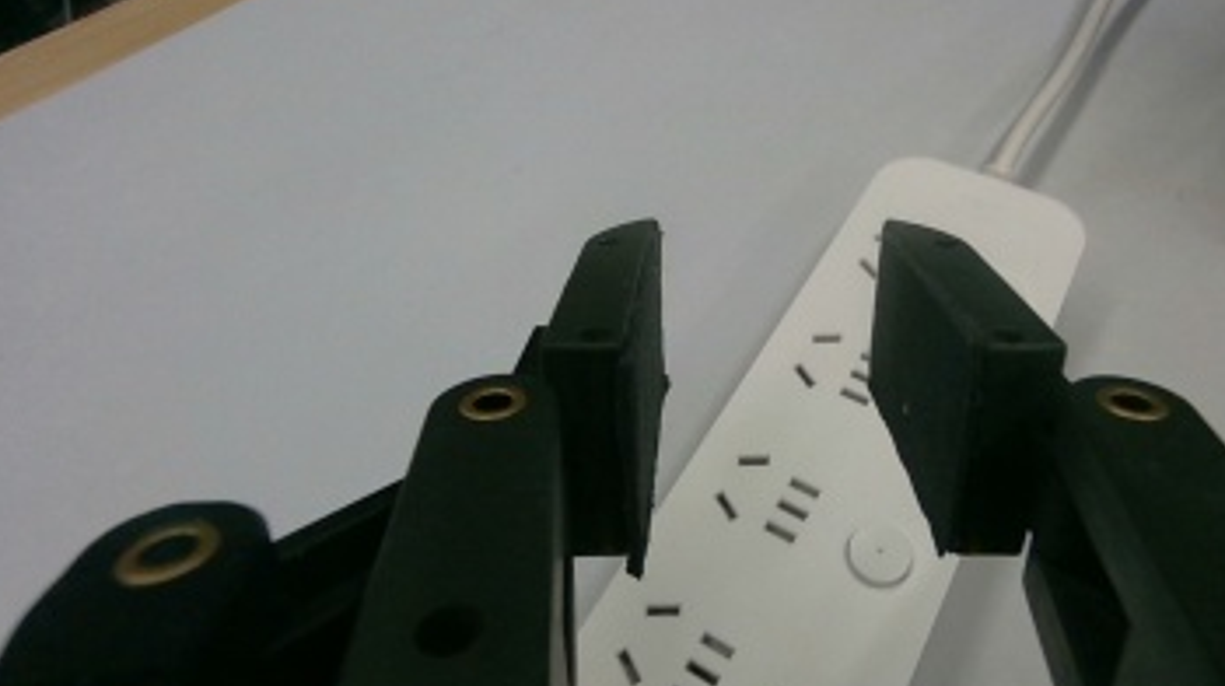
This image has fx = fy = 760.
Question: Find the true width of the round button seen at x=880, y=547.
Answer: ~1.4cm.

